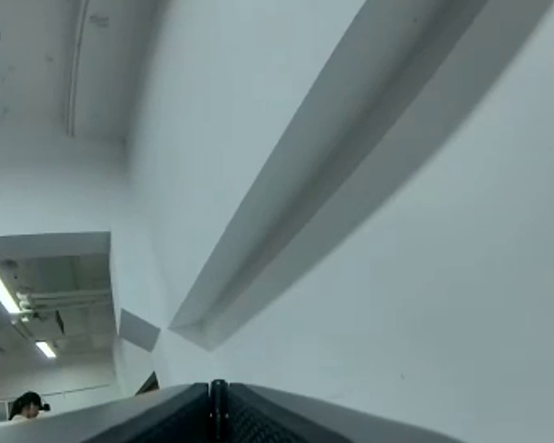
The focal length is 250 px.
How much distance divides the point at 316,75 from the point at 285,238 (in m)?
0.39

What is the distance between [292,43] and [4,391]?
25.639 feet

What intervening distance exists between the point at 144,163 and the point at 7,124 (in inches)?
58.62

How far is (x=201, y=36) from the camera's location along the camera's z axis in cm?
71.8

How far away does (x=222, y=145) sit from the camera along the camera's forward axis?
1.948ft

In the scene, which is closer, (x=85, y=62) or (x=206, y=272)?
(x=206, y=272)

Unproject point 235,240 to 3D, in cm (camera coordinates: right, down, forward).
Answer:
(-10.5, 4.7, 62.8)

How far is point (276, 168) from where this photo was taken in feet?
1.63

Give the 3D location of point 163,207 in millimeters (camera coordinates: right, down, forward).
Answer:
(-460, -67, 946)

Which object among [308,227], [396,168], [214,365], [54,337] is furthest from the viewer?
[54,337]

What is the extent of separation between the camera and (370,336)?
18.03 inches

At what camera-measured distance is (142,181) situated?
1.28m

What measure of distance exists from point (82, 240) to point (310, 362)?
136.1 centimetres

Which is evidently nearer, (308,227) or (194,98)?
(308,227)

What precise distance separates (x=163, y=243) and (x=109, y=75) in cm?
143.6

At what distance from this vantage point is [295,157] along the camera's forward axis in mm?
497

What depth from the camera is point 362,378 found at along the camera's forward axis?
0.46 meters

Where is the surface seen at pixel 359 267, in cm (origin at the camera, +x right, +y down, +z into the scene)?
(16.7, 8.9, 49.5)

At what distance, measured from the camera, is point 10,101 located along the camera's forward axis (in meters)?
1.19

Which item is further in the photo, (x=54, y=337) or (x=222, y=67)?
(x=54, y=337)

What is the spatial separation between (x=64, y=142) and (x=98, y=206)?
78.1 centimetres

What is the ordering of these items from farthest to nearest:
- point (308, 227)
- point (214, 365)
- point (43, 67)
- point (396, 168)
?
1. point (43, 67)
2. point (214, 365)
3. point (308, 227)
4. point (396, 168)

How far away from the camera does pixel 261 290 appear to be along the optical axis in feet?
2.34
